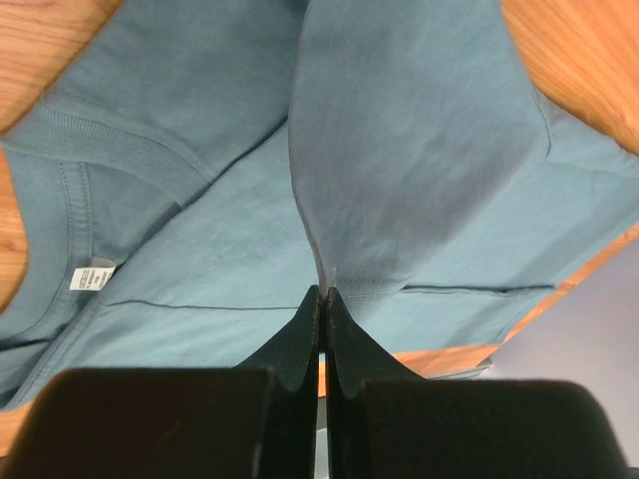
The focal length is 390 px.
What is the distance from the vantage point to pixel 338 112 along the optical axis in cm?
18.5

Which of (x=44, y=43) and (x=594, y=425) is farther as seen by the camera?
(x=44, y=43)

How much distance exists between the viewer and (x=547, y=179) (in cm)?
36.0

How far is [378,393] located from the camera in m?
0.03

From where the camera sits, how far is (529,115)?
25.9 centimetres

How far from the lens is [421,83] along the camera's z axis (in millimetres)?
209

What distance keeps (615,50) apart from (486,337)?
492 mm

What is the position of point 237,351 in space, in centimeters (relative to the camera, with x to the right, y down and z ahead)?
(-8.3, 10.2, 36.1)

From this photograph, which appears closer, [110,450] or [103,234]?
[110,450]

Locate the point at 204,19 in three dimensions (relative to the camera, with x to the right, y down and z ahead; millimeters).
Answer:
(-50, -92, 158)

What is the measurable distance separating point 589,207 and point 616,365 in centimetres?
38.2

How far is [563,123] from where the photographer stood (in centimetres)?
29.2

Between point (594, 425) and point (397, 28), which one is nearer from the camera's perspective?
point (594, 425)

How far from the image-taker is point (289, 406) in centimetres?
4.6

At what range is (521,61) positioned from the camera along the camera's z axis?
23.8 cm

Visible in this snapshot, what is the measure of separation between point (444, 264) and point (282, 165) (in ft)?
0.79

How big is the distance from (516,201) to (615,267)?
43.7 centimetres

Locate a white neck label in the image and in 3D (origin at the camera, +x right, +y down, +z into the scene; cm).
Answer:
(91,278), at (-13.7, 2.1, 22.4)
